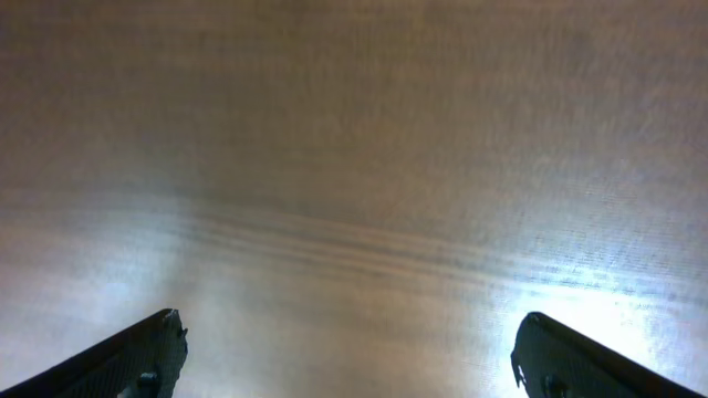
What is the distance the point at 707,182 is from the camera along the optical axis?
20.7 centimetres

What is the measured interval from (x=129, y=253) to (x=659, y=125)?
40.7 cm

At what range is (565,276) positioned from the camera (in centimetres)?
24.1

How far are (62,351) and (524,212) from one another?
0.481 m

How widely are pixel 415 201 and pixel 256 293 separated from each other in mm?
158

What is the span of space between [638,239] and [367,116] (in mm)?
189

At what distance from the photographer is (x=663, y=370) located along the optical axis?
246 millimetres

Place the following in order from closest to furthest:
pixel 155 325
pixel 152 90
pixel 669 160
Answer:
1. pixel 155 325
2. pixel 669 160
3. pixel 152 90

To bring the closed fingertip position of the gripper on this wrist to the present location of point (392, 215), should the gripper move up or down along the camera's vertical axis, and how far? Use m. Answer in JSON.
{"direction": "up", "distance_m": 0.022}

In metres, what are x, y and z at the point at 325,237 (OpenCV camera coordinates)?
(-0.019, 0.030, 0.273)

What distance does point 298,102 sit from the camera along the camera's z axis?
24.7 centimetres

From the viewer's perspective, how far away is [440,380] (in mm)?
289

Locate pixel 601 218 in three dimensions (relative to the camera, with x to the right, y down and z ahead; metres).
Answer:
(0.159, 0.013, 0.225)

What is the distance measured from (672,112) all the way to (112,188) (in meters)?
0.402

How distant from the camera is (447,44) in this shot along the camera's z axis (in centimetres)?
21.6

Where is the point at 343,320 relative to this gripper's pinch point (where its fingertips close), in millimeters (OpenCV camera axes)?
(-6, 65, 198)

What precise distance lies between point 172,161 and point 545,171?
0.272 meters

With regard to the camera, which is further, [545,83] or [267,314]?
[267,314]

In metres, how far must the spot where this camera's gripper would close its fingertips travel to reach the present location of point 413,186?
0.164

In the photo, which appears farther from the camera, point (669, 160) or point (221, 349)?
point (221, 349)

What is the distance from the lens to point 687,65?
0.193 metres

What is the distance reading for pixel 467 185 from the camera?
0.238 meters

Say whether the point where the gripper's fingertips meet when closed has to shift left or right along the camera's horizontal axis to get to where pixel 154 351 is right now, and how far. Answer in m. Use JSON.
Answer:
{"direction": "left", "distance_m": 0.044}

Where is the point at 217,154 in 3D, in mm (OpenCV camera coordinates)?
(-102, -33, 273)

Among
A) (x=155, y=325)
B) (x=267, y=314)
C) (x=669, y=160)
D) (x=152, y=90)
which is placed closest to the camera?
(x=155, y=325)

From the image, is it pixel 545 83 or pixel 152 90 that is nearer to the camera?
pixel 545 83

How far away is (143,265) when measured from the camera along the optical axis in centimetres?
32.4
